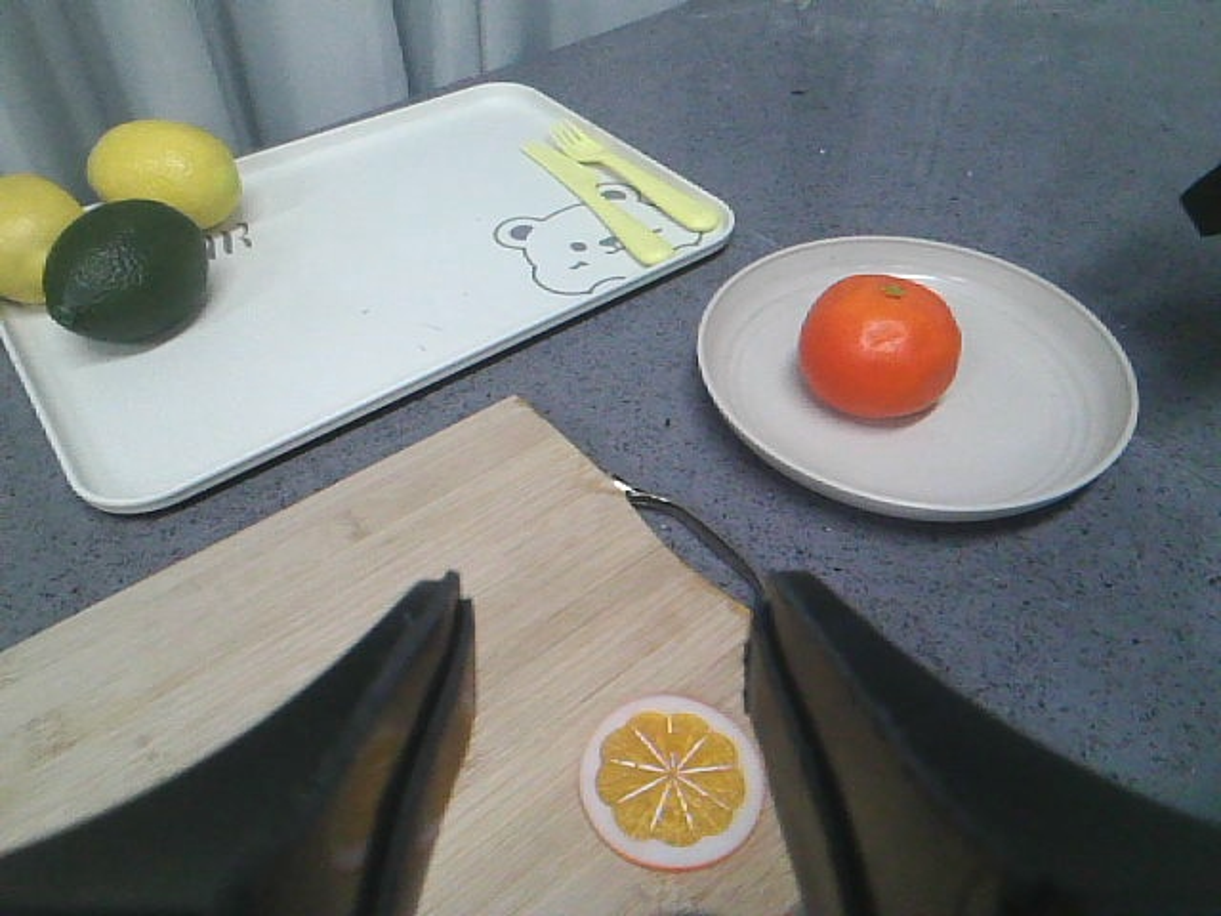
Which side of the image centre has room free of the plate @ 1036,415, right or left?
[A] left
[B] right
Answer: [A]
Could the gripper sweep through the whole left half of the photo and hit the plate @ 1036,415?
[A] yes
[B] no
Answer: [B]
